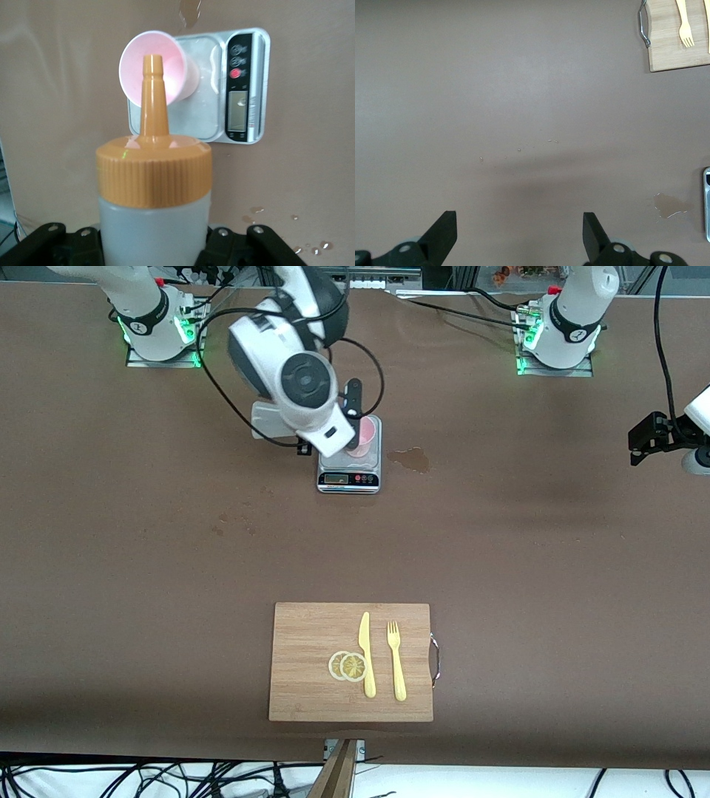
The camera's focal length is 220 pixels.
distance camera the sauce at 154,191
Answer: ~8.6 cm.
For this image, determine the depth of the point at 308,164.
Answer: ~29.1 cm.
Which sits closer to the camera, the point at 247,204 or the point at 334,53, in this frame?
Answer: The point at 334,53.
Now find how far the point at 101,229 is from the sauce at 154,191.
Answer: ~3.5 cm.
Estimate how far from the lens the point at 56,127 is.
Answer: ~45.7 cm.
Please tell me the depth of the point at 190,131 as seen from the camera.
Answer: ~30.6 cm.
